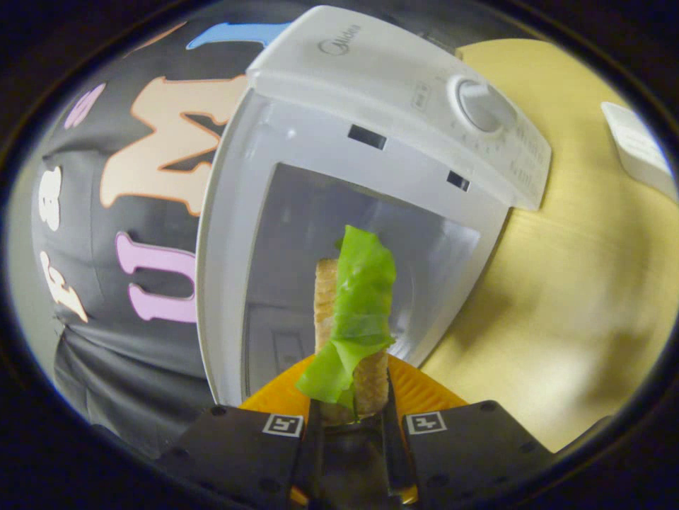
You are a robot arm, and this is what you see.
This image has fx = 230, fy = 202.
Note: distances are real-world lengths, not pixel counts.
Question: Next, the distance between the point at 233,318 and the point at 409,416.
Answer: about 13.6 centimeters

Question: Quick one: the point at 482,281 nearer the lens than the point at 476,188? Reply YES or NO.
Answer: NO

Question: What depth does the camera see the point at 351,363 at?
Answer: about 8.5 centimeters

